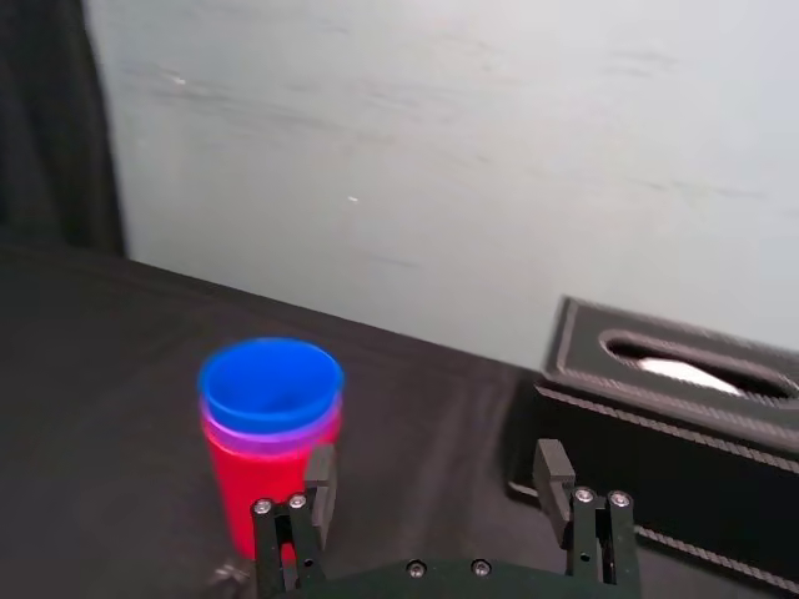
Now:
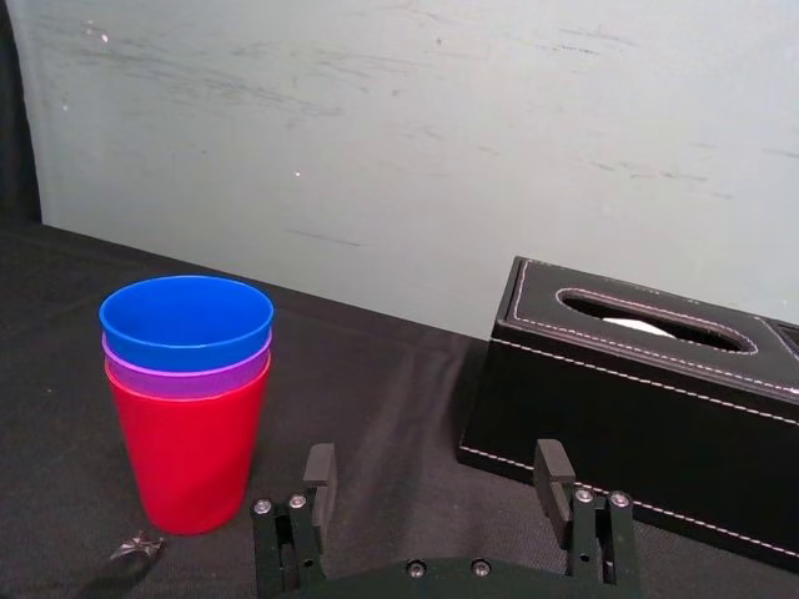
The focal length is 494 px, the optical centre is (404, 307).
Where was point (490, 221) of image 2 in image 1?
[541, 241]
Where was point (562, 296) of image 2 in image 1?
[607, 341]
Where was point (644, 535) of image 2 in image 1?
[688, 578]
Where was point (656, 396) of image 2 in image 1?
[696, 448]
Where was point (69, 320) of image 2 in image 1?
[159, 356]
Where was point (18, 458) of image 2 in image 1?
[129, 489]
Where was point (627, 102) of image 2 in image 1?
[681, 121]
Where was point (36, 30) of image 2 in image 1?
[122, 77]
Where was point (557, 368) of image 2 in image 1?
[599, 419]
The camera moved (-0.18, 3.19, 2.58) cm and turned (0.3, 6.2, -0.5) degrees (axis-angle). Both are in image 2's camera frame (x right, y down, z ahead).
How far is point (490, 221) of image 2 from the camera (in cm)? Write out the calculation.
Match in image 1: (541, 241)
Lens distortion: small
Corrected for the turn = (541, 241) rotated by (-0.3, -6.2, 0.5) degrees = (485, 246)
Disparity in y = 246 - 221 = 25 px
Pixels from centre = 246 - 307 = -61 px
Depth = (focal length * move down - pixels from centre * move ahead) / disparity = (494 * 3.19 - (-61) * 2.58) / 25 = (1575.86 - (-157.38)) / 25 = 1733.24 / 25 = 69.3 cm
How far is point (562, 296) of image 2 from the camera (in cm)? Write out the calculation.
Match in image 1: (607, 341)
Lens distortion: small
Corrected for the turn = (607, 341) rotated by (-0.3, -6.2, 0.5) degrees = (547, 344)
Disparity in y = 344 - 296 = 48 px
Pixels from centre = 344 - 307 = 37 px
Depth = (focal length * move down - pixels from centre * move ahead) / disparity = (494 * 3.19 - 37 * 2.58) / 48 = (1575.86 - 95.46) / 48 = 1480.4 / 48 = 30.8 cm
